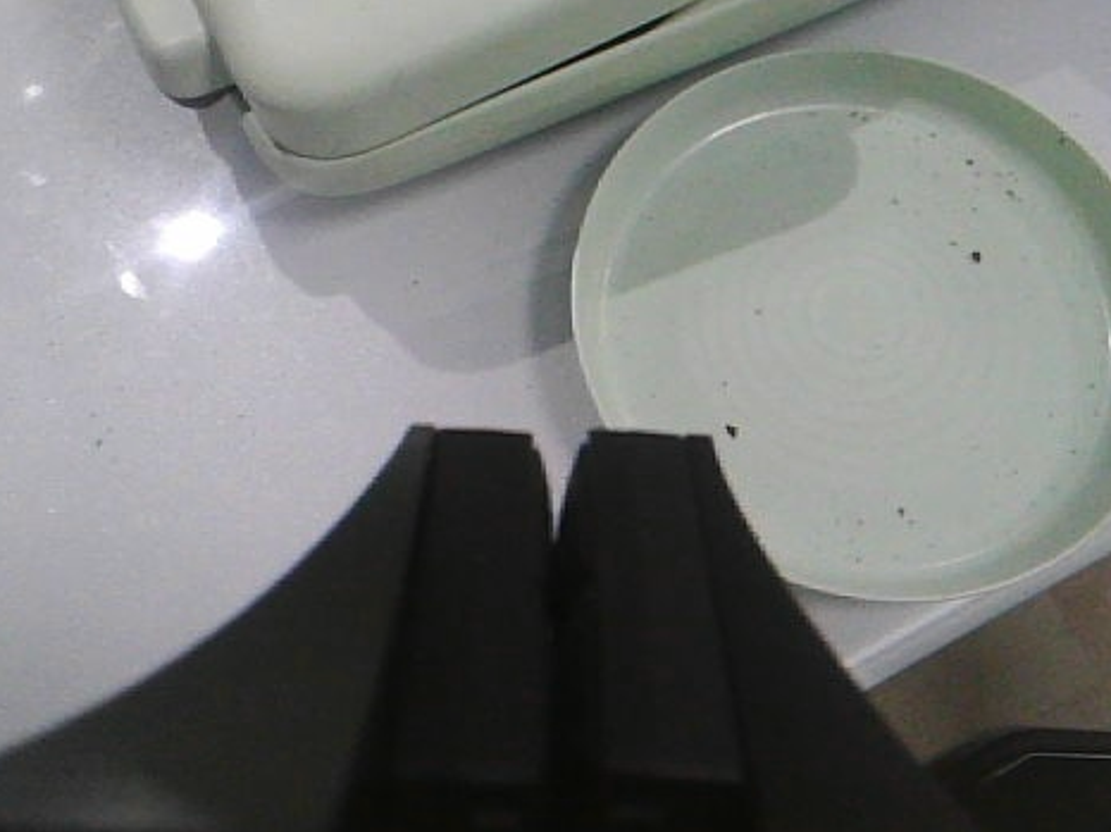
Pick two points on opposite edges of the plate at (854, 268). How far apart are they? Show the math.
Real size ~ 18.2 cm
Opposite edges: (651, 120), (1108, 511)
Apparent size = sqrt((1108 - 651)**2 + (511 - 120)**2) = 601 px
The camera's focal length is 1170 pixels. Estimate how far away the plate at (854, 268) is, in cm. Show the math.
Distance = focal length * real size / apparent size = 1170 * 18.2 / 601 = 35.4 cm
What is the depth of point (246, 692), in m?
0.073
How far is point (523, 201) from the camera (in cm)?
40.5
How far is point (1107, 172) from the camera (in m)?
0.383
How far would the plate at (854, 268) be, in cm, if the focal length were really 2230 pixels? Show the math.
Distance = focal length * real size / apparent size = 2230 * 18.2 / 601 = 67.5 cm
